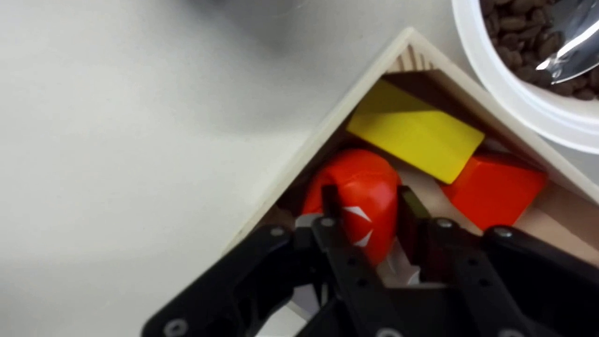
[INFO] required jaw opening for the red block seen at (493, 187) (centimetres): 3
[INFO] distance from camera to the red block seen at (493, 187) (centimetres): 16
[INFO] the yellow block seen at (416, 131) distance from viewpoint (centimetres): 17
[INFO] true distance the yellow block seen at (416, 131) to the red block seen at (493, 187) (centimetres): 4
